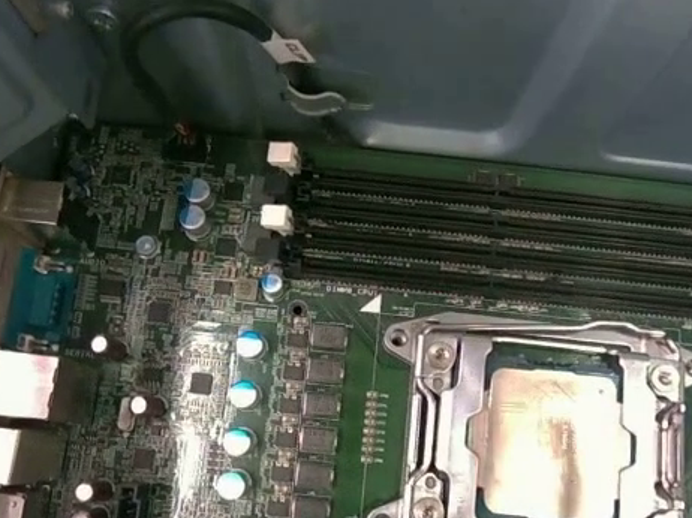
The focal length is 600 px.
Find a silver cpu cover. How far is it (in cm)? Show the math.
Location: (545, 464)
Opposite edges: (407, 442), (681, 457)
Apparent size = √((681 − 407)² + (457 − 442)²) = 274 px
Real size ≈ 8.2 cm
Distance from the camera = focal length × real size ÷ apparent size = 600 × 8.2 ÷ 274 = 18.0 cm
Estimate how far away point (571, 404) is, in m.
0.175
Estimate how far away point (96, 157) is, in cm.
19.3
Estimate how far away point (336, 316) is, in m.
0.186
